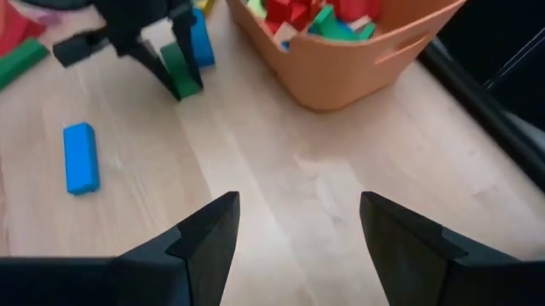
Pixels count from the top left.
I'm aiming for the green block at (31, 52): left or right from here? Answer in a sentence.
For alignment with the green block at (31, 52), the direction of travel is left.
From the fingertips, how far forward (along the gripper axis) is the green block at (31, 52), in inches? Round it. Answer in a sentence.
Moving straight along its axis, the tool tip reaches the level of the green block at (31, 52) after 10 inches.
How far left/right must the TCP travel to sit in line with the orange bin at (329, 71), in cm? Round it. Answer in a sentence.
In the left-right direction, the orange bin at (329, 71) is displaced from the claw by 4 centimeters to the right.
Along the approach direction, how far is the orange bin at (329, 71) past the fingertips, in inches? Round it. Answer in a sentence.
The approach depth from the fingertips to the orange bin at (329, 71) is about 6 inches.
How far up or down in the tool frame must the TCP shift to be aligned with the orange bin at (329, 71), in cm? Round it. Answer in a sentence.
The gripper's vertical error to the orange bin at (329, 71), expressed in its own frame, is 4 centimeters up.
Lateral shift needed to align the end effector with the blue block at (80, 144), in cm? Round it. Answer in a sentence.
The side-to-side move that centers the gripper on the blue block at (80, 144) is 21 centimeters to the left.
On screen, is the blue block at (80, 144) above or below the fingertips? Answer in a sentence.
The blue block at (80, 144) appears above the fingertips in the shot.
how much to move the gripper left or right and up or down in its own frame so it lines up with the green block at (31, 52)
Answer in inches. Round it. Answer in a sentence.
The sideways and vertical offset from the gripper's axis to the green block at (31, 52) is 12 inches to the left and 2 inches up.
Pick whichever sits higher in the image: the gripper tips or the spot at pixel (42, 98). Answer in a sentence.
The spot at pixel (42, 98) is higher in the image.
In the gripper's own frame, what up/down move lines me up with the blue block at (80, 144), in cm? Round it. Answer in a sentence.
For the arm to point straight at the blue block at (80, 144), its up/down shift in the tool frame is 4 centimeters down.
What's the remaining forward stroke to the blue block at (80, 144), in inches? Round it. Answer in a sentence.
To be level with the blue block at (80, 144), the gripper must still advance 7 inches.
